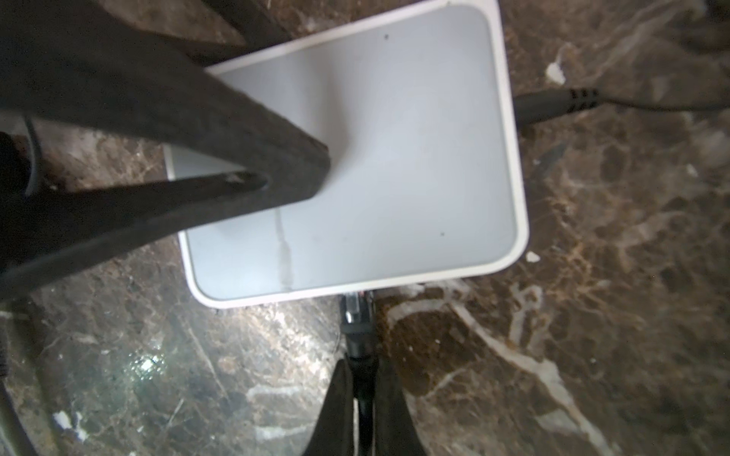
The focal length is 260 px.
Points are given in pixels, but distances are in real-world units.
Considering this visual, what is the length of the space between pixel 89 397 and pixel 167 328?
0.185 ft

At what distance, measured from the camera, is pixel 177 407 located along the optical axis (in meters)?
0.114

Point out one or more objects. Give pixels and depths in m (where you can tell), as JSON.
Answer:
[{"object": "plug", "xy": [356, 312]}, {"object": "white switch", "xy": [394, 165], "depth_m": 0.075}]

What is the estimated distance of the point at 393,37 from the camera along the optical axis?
0.073 meters

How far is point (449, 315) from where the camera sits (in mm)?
93

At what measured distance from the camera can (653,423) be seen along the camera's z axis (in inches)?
3.36

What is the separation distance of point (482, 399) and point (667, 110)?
0.107 m

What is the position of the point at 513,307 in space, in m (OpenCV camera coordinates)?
(0.052, 0.027, 0.090)

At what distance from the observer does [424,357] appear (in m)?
0.095

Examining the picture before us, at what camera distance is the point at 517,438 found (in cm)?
9.2

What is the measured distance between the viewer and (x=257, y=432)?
0.108m

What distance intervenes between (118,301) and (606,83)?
205 mm

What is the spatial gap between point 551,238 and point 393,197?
2.24 inches

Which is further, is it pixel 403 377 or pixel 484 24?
pixel 403 377

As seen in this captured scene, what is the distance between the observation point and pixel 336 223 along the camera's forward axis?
7.7 centimetres

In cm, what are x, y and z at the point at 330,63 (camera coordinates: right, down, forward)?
(-1.0, -4.5, 7.6)
